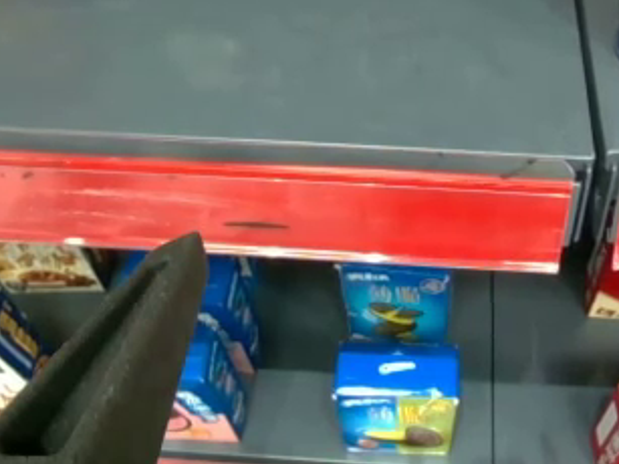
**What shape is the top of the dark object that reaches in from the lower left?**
It narrows to a blunt tip.

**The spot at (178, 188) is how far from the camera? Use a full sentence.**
The spot at (178, 188) appears at a camera distance of 290 millimetres.

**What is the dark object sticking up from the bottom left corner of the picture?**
A gripper finger

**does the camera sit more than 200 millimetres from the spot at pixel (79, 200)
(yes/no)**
yes

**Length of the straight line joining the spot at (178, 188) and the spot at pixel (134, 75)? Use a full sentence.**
The distance from the spot at (178, 188) to the spot at pixel (134, 75) is 61 millimetres.

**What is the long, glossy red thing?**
A shelf edge strip

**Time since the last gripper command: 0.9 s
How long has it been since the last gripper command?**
0.9 s

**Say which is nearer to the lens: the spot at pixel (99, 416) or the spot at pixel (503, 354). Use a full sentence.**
Weighing the spot at pixel (99, 416) against the spot at pixel (503, 354) for camera distance, the nearer is the spot at pixel (99, 416).

